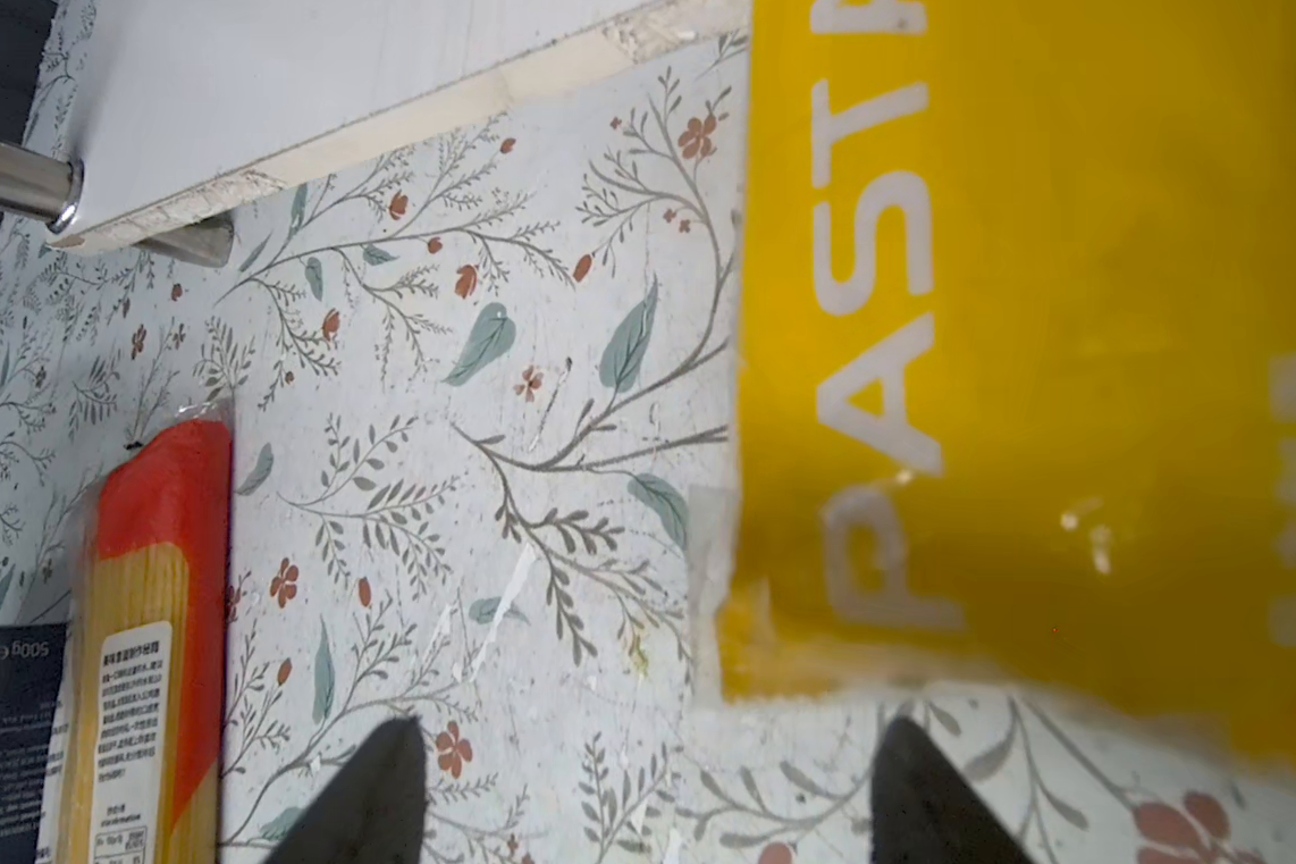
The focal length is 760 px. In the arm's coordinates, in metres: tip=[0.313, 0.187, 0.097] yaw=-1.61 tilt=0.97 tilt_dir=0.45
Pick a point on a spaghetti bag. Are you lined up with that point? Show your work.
Spaghetti bag: pixel (145, 661)
Spot straight below the gripper: (869, 700)
Gap right in the image: about -0.265 m
Gap up in the image: about 0.003 m
Image right, in the arm's axes = (cos(yaw), sin(yaw)) = (cos(-1.61), sin(-1.61)) = (-0.039, -0.999)
Image up, in the arm's axes = (-sin(yaw), cos(yaw)) = (0.999, -0.039)
Move = gap right * image right + gap up * image up = -0.265 * (-0.039, -0.999) + 0.003 * (0.999, -0.039) = (0.013, 0.265) m
New position = tip + move = (0.313, 0.187) + (0.013, 0.265) = (0.326, 0.452) m
Distance to move = sqrt(0.013^2 + 0.265^2) = 0.265 m
Lined up (within 0.02 m)? 0.265 >= 0.02, so no
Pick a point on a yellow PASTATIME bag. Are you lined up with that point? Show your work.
Yellow PASTATIME bag: pixel (1167, 438)
Spot straight below the gripper: (869, 700)
Gap right in the image: about 0.061 m
Gap up in the image: about 0.028 m
Image right, in the arm's axes = (cos(yaw), sin(yaw)) = (cos(-1.61), sin(-1.61)) = (-0.039, -0.999)
Image up, in the arm's axes = (-sin(yaw), cos(yaw)) = (0.999, -0.039)
Move = gap right * image right + gap up * image up = 0.061 * (-0.039, -0.999) + 0.028 * (0.999, -0.039) = (0.026, -0.062) m
New position = tip + move = (0.313, 0.187) + (0.026, -0.062) = (0.339, 0.125) m
Distance to move = sqrt(0.026^2 + (-0.062)^2) = 0.067 m
Lined up (within 0.02 m)? 0.067 >= 0.02, so no
